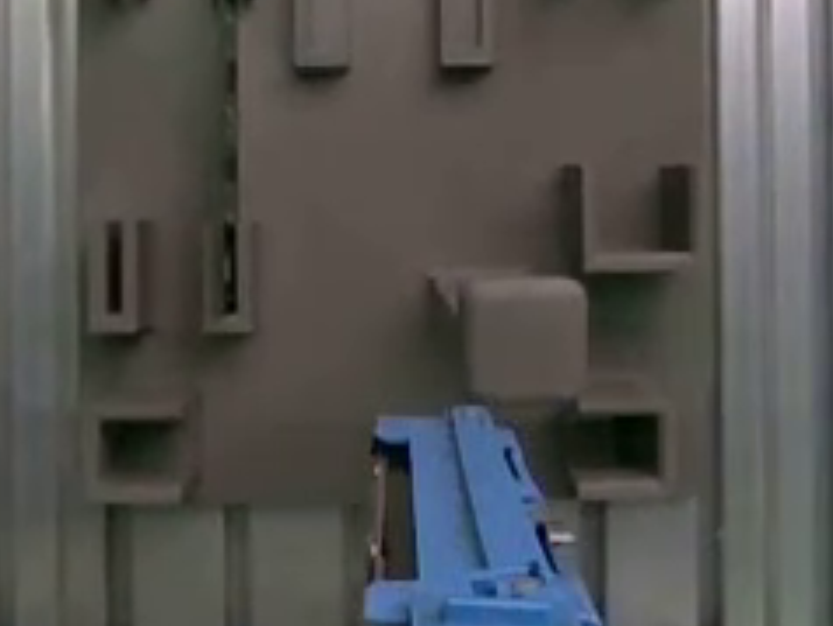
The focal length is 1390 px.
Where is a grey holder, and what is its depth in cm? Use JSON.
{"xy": [397, 85], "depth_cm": 45.2}
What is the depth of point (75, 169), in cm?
46.2
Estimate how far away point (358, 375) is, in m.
0.454
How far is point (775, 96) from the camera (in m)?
0.468
